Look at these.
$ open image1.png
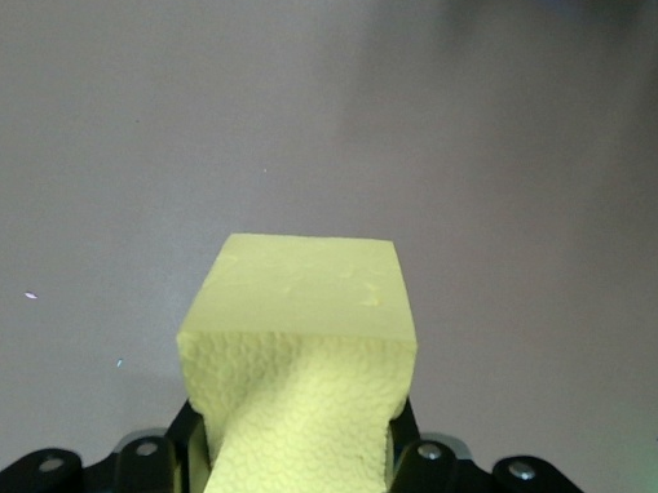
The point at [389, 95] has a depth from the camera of 36.7cm.
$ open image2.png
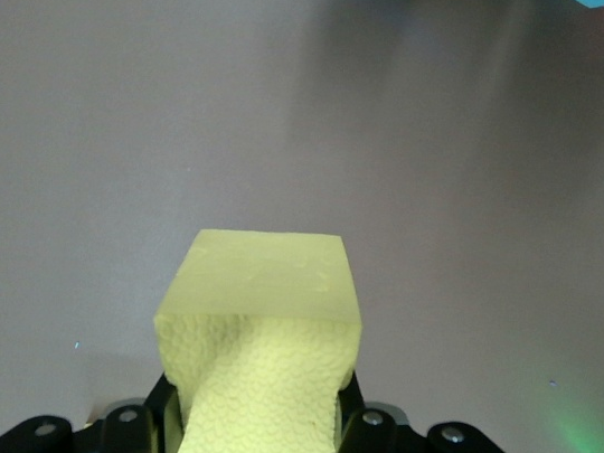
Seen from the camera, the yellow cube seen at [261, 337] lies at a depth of 12.9cm.
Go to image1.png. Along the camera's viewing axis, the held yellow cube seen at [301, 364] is 13.0cm out.
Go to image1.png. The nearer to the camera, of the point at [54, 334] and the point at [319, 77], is the point at [319, 77].
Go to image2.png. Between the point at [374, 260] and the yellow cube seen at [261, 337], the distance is 29.7cm.
